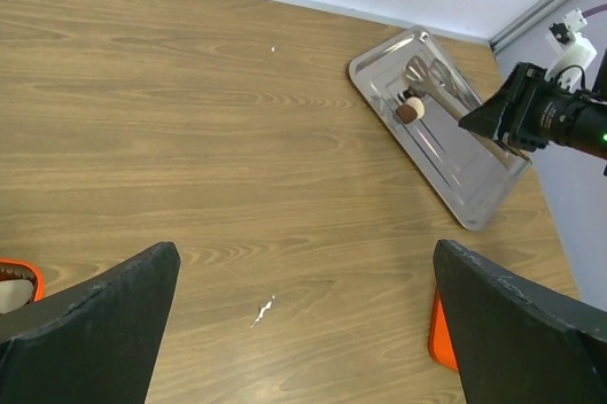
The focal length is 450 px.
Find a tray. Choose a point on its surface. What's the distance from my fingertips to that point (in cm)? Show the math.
Where the fingertips would meet: at (303, 250), depth ≈ 14.9 cm
Tray: at (472, 171), depth ≈ 79.7 cm
Ahead = object depth − fingertip depth = 79.7 − 14.9 = 64.8 cm
Right of the fingertips ≈ 29.2 cm
Down from the fingertips ≈ -6.4 cm
Straight-line distance = √(ahead² + right² + down²) = √(64.8² + 29.2² + (-6.4)²) = 71.4 cm
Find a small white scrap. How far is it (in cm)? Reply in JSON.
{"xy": [265, 308], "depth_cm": 53.1}
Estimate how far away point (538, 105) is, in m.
0.534
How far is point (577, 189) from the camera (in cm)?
88.2
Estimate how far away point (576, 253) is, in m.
0.886
